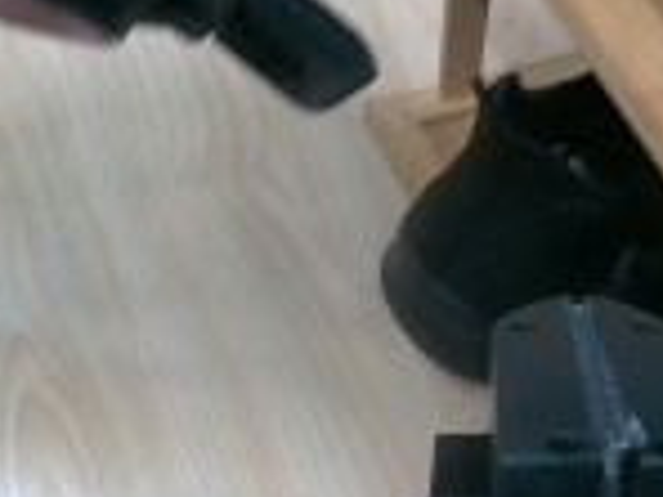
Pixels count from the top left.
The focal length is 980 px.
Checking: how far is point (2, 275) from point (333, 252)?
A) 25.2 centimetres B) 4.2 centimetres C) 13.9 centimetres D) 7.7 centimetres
C
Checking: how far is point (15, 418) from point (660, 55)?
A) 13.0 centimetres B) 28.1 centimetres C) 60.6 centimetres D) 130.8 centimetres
B
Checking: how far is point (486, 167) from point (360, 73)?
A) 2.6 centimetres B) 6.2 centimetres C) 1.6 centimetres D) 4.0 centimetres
B
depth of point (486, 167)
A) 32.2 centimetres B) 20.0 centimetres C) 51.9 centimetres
A
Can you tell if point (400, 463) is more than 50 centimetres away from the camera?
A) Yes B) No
B
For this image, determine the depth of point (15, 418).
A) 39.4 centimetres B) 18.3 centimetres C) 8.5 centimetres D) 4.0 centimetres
A
